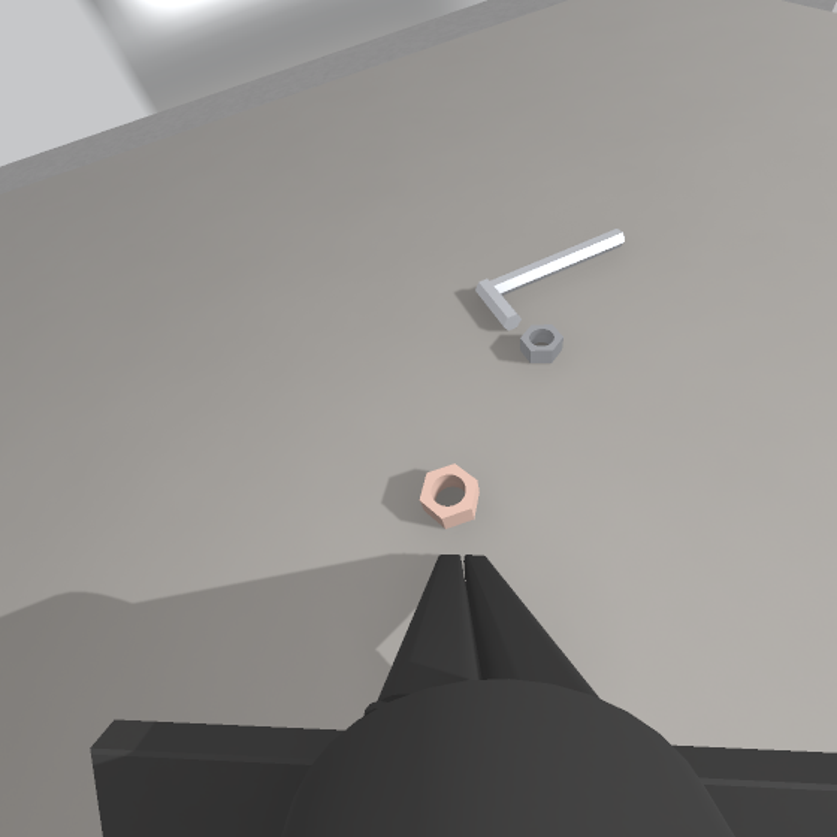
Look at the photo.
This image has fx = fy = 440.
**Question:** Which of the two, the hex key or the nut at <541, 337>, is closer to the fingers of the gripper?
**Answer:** The nut sits closer.

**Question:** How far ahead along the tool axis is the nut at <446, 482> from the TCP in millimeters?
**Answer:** Approx. 25 millimeters.

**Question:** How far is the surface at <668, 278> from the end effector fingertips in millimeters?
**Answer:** Distance is 170 millimeters.

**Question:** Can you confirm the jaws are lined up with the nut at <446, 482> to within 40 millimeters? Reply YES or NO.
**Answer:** YES

